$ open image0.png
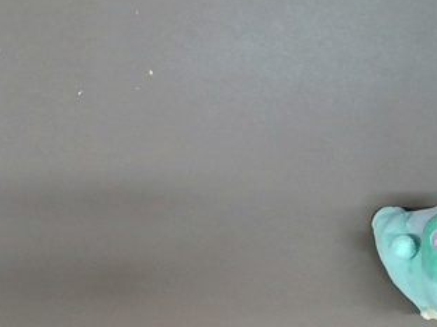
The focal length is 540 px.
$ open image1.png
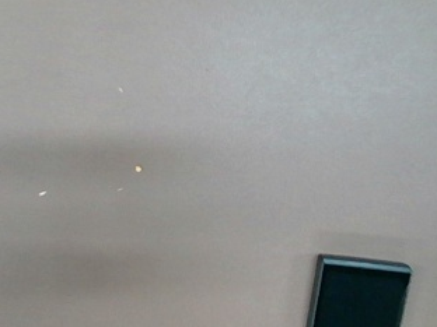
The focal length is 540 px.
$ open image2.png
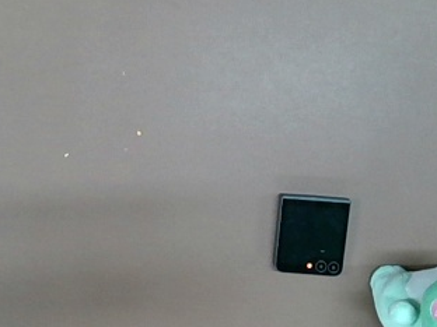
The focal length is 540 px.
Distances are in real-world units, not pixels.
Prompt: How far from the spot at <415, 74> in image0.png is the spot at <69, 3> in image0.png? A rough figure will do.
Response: approximately 37 centimetres

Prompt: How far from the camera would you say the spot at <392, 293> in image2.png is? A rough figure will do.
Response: approximately 53 centimetres

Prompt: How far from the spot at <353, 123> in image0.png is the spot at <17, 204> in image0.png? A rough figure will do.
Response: approximately 38 centimetres

